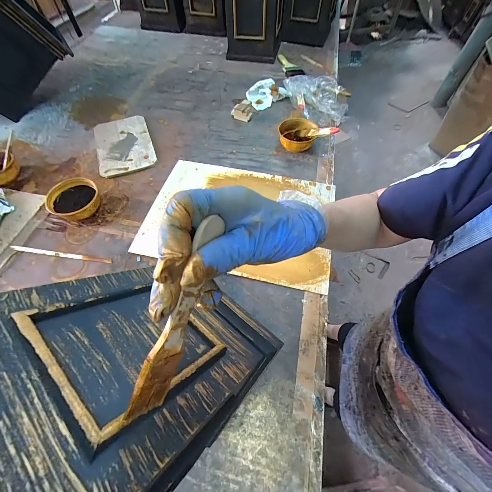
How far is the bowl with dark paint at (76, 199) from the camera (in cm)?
60.9
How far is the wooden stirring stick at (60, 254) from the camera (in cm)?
55.9
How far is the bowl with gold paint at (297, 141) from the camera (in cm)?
74.1
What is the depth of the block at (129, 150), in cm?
75.1
